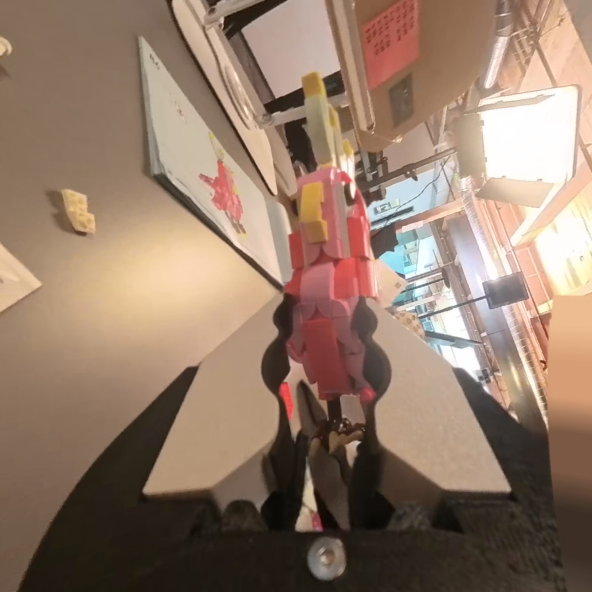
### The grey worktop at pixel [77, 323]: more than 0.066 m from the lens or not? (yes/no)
Yes

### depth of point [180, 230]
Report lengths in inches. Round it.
9

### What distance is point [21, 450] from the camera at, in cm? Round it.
10

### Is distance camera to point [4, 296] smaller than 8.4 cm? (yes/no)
No

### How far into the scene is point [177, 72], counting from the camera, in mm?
327

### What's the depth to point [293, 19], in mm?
4423

